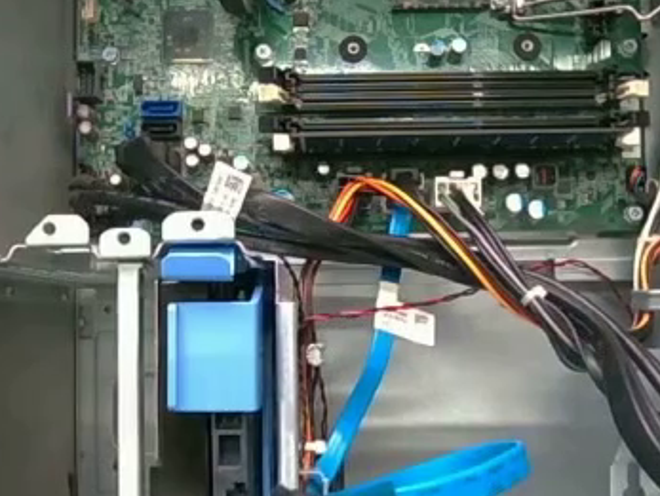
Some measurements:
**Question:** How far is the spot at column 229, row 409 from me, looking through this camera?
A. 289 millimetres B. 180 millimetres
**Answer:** B. 180 millimetres

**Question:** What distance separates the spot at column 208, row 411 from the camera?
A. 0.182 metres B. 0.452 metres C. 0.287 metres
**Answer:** A. 0.182 metres

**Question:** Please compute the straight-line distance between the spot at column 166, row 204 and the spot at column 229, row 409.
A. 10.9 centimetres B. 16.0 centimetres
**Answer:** A. 10.9 centimetres

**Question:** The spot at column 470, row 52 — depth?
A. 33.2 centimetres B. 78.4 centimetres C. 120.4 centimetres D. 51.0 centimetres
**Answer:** A. 33.2 centimetres

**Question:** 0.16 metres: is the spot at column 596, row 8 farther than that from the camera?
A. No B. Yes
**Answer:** B. Yes

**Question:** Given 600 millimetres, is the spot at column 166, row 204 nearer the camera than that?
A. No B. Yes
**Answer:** B. Yes

